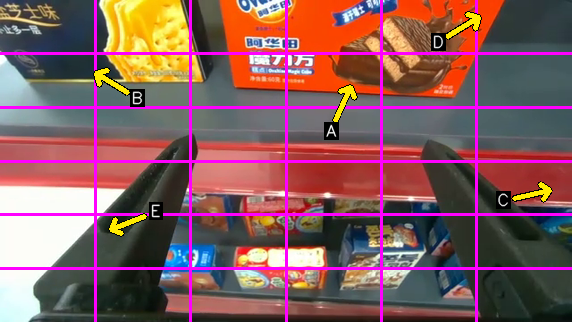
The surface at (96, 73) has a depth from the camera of 24.2 centimetres.
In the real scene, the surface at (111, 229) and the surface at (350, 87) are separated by 20.5 centimetres, point to point.
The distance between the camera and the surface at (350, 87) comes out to 23.9 centimetres.
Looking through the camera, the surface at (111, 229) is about 8.1 centimetres away.
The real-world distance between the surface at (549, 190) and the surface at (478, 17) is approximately 13.3 centimetres.
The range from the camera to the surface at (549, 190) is 21.1 centimetres.
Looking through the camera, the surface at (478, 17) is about 19.6 centimetres away.
